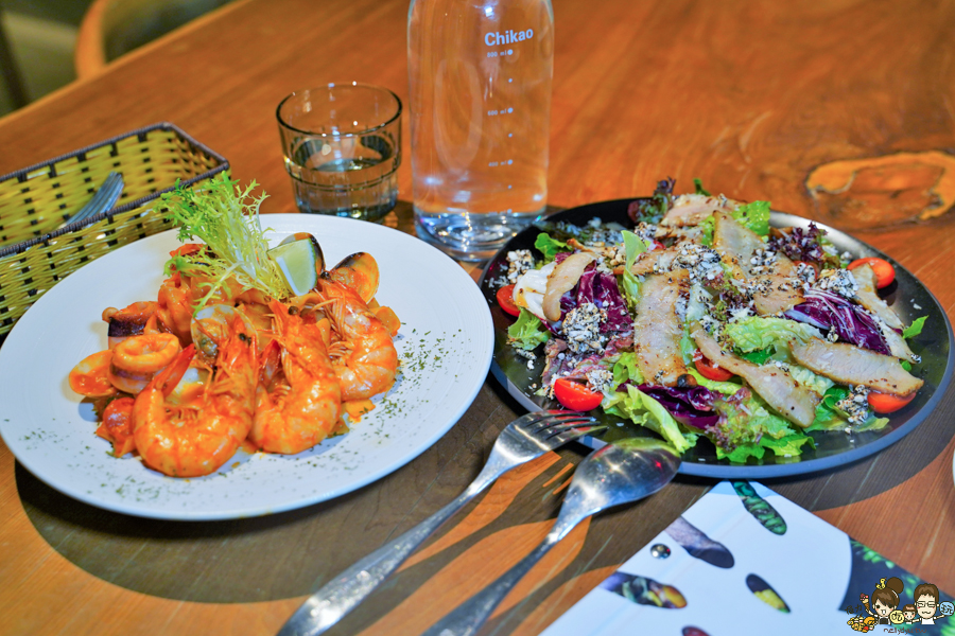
Question: Which has the lower depth value, the grilled pork slice @ (855, 366) or the stainless steel fork @ (100, 199)?
Answer: the grilled pork slice

Question: Give me the depth of the green curly lettuce garnish @ (223, 237).
Answer: approximately 20.9 inches

Question: Estimate the distance that separates the green curly lettuce garnish @ (223, 237) and the drinking glass @ (343, 148).
Answer: approximately 5.5 inches

Question: How much distance lies between the cooked shrimp @ (200, 418) and the lemon wedge @ (298, 264), point to point?
Answer: approximately 4.5 inches

